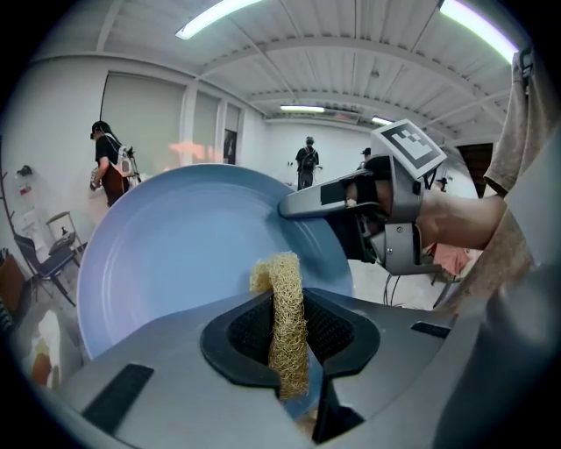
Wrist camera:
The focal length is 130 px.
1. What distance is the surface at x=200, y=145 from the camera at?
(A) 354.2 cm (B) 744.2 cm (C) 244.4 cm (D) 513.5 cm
(C)
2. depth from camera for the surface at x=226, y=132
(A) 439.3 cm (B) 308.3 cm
(B)
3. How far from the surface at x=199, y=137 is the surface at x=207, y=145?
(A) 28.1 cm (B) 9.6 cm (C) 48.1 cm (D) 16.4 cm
(A)
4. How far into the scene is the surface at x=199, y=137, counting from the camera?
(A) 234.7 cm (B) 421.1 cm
(A)
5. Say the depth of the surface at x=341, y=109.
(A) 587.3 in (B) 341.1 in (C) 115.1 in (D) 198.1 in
(C)
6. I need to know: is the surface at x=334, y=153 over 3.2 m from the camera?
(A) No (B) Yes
(B)
